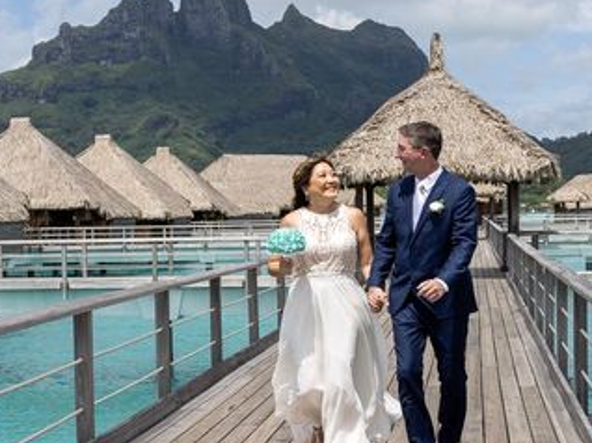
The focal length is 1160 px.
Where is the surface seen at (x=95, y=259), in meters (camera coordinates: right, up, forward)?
(-3.96, -0.75, 22.78)

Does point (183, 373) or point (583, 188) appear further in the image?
point (583, 188)

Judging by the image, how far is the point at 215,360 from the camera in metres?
9.73

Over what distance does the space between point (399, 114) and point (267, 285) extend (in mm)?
4759

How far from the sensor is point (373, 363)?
581cm

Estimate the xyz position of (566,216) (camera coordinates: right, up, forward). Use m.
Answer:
(10.22, 0.15, 44.64)

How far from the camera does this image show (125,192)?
44196mm

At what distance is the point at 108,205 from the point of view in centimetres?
3919

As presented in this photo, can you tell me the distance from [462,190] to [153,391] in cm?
1381

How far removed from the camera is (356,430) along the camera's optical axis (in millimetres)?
5786

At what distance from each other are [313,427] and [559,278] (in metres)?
2.33

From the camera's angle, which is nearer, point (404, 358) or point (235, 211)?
point (404, 358)

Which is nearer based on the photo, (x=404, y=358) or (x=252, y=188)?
(x=404, y=358)

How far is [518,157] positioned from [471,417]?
636 inches

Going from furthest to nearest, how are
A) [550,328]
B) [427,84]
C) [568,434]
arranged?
[427,84] > [550,328] > [568,434]

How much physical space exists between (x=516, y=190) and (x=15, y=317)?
19922mm

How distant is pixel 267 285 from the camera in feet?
71.2

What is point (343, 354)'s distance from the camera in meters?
5.68

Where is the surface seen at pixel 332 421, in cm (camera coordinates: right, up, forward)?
(18, -100, 575)

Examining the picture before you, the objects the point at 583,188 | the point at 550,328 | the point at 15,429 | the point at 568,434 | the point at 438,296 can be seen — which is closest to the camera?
the point at 438,296

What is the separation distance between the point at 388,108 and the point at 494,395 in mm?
15998

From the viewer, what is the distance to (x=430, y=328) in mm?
5402

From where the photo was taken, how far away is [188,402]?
26.8ft
